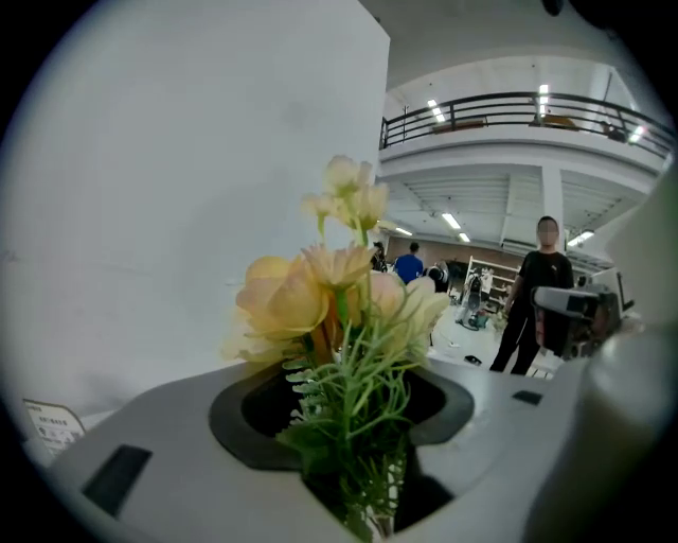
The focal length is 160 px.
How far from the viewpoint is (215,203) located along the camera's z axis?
191 mm

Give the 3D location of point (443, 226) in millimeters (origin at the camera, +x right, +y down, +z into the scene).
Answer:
(3361, -1543, 4582)

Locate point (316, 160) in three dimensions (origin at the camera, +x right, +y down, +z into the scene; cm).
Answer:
(-4.8, -22.3, 27.5)

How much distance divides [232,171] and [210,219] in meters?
0.081

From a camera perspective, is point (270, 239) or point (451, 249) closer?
point (270, 239)

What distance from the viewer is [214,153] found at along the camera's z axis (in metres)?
0.166

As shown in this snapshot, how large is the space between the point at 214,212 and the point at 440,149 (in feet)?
8.702

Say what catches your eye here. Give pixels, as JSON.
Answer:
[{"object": "blooms", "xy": [308, 297]}, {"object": "stems", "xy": [354, 416]}]

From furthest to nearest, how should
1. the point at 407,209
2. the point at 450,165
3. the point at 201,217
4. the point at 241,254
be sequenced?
the point at 407,209 → the point at 450,165 → the point at 241,254 → the point at 201,217

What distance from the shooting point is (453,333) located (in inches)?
116.50

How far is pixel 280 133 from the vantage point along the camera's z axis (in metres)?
0.216

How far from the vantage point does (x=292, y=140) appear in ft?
0.769

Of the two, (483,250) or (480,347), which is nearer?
(480,347)

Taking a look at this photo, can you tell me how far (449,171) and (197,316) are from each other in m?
2.699

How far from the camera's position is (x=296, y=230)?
288mm

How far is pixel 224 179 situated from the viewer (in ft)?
0.618

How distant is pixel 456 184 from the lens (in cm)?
237.8

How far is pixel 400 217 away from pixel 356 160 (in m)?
5.074
